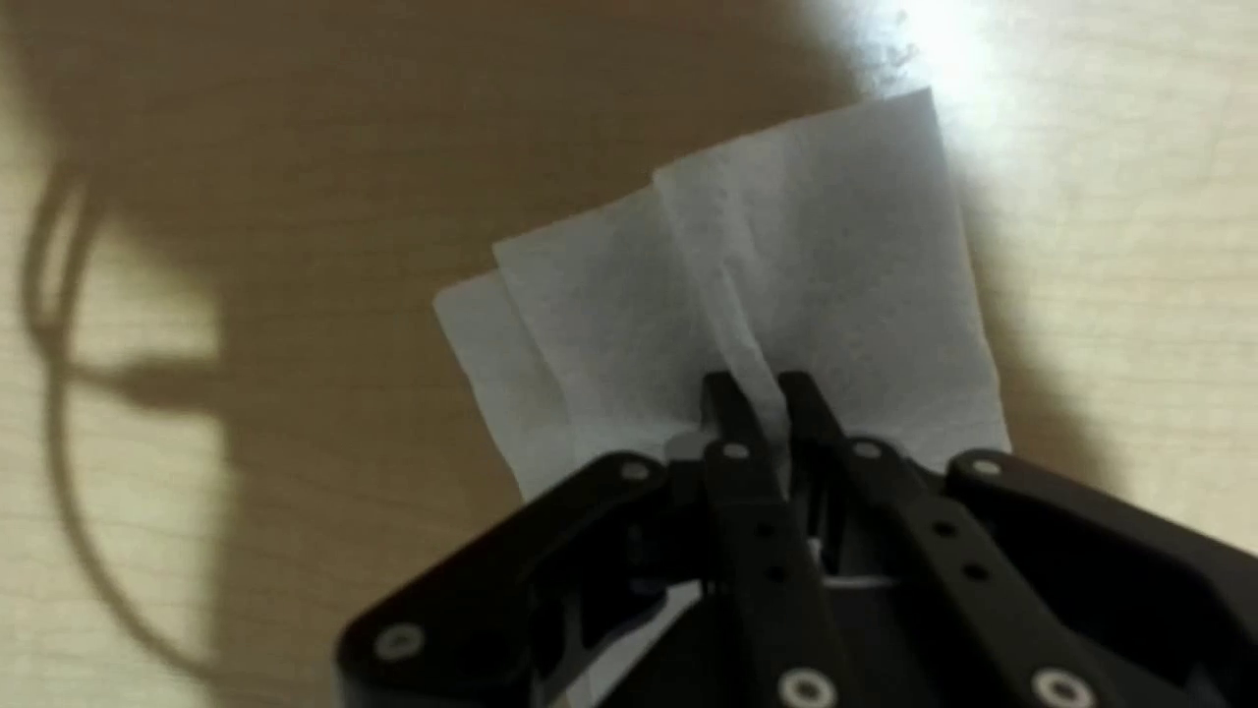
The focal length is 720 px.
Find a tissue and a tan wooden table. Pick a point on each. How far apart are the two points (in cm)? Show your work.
Tissue: pixel (865, 296), depth ≈ 16.5 cm
Tan wooden table: pixel (1130, 247), depth ≈ 16.9 cm
Gap across the image ≈ 6.4 cm
Depth gap = 16.9 - 16.5 = 0.4 cm
Straight-line distance = √(gap across the image² + depth gap²) = √(6.4² + 0.4²) = 6.4 cm
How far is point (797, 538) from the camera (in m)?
0.097
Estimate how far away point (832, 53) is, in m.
0.165
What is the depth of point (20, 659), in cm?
19.3
